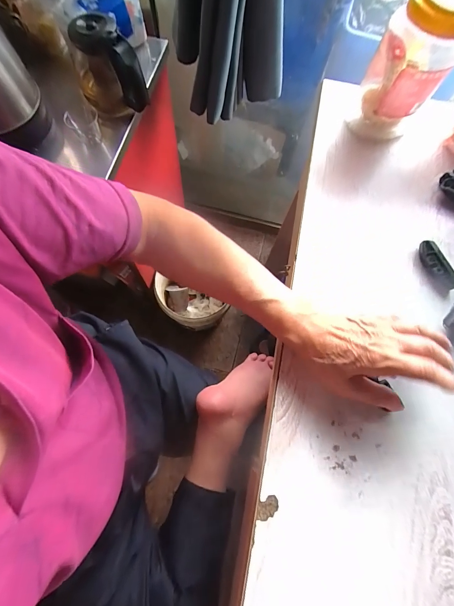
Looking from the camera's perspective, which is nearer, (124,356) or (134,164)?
(124,356)

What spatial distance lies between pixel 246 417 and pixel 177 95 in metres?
1.007

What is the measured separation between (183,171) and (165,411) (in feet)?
4.037

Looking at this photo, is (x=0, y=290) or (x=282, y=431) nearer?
(x=0, y=290)

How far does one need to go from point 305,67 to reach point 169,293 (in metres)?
0.816

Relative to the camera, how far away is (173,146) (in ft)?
4.093

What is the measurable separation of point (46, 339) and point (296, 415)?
0.900 feet

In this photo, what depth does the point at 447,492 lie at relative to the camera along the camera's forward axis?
331 millimetres

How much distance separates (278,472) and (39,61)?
887mm

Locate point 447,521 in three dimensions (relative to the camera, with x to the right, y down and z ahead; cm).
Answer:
(23.0, 22.9, 32.2)

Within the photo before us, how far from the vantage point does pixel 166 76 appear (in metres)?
0.843

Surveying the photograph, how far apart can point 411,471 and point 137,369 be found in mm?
383

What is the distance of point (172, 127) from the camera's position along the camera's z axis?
1137 millimetres

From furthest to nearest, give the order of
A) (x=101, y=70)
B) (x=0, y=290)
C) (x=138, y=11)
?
(x=138, y=11) > (x=101, y=70) > (x=0, y=290)

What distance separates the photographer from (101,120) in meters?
0.564

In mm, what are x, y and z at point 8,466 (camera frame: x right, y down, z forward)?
(-163, 119, 212)

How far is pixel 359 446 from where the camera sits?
0.339m

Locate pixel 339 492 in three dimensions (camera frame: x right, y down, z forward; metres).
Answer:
(0.118, 0.201, 0.323)

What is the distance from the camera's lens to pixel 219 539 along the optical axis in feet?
1.485

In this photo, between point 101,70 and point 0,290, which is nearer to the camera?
point 0,290

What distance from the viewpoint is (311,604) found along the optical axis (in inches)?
11.75

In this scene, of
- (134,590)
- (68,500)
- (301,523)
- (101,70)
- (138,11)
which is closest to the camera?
(68,500)

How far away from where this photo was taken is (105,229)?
0.272 metres
